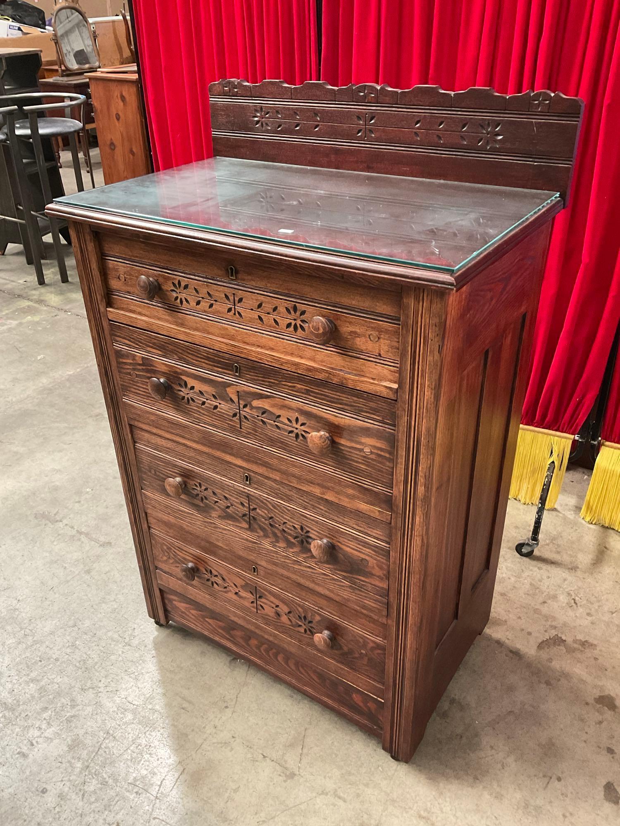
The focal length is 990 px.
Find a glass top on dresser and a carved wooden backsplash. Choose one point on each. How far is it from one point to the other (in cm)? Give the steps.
Glass top on dresser: at (325, 210), depth ≈ 175.7 cm
Carved wooden backsplash: at (401, 129), depth ≈ 196.9 cm
Offset across the image ≈ 25.7 cm
Depth offset = 196.9 − 175.7 = 21.2 cm
Distance = √(offset across the image² + depth offset²) = √(25.7² + 21.2²) = 33.3 cm
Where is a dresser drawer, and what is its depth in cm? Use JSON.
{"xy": [267, 319], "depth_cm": 174.2}
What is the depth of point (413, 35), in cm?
244.1
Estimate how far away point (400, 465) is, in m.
1.70
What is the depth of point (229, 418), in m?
1.92
